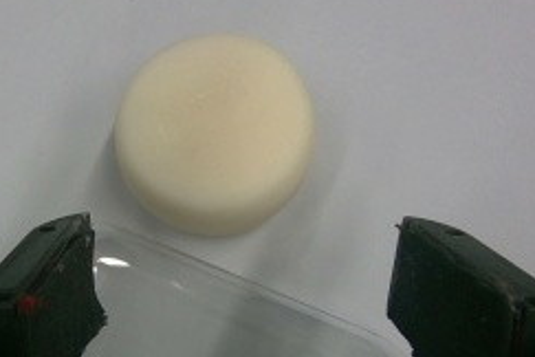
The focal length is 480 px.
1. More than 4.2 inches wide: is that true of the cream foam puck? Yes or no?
no
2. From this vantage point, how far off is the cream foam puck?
It's about 5.8 inches away.
